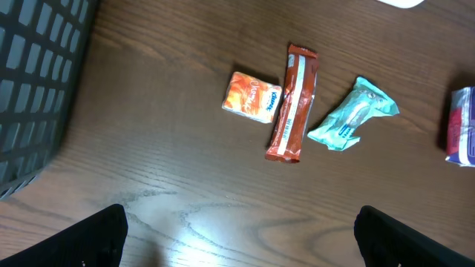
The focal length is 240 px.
> To push the mint-green packet at pixel (368, 103) closer to the orange packet at pixel (253, 97), which way in the camera image should the gripper shove it, right or left?
left
> Reading the image from its left edge, does the mint-green packet at pixel (368, 103) come later than the orange packet at pixel (253, 97)?
yes
